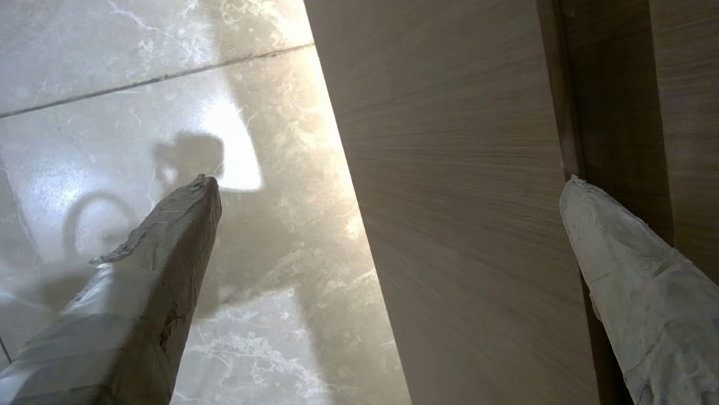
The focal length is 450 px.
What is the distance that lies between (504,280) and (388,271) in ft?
0.576

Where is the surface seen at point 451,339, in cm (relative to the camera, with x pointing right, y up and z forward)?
(5.1, -7.6, 24.8)

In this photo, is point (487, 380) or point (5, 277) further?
point (5, 277)

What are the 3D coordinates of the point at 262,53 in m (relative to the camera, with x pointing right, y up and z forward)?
(-0.119, 0.183, 0.564)

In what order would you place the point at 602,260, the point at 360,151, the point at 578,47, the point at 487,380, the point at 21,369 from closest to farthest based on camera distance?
the point at 21,369, the point at 602,260, the point at 578,47, the point at 487,380, the point at 360,151

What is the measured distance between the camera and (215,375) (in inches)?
23.11

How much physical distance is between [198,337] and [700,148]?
58.9 centimetres

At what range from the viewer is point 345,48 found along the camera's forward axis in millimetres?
287

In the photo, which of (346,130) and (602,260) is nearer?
(602,260)

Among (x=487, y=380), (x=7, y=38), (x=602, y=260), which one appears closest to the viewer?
(x=602, y=260)

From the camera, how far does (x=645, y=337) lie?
3.10 inches

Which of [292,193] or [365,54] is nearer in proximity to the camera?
[365,54]

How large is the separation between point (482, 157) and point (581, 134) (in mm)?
38

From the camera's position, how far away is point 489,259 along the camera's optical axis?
7.06 inches

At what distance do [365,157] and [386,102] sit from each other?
7.7cm

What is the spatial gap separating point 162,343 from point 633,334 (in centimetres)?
8.6

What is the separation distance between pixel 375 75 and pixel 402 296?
0.157 meters

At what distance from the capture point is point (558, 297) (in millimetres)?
141

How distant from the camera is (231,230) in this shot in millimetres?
575

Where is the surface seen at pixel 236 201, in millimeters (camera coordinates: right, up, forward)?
(-156, 1, 574)

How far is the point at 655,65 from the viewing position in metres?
0.099

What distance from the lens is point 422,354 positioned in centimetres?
31.6

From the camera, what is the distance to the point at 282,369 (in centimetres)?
61.3
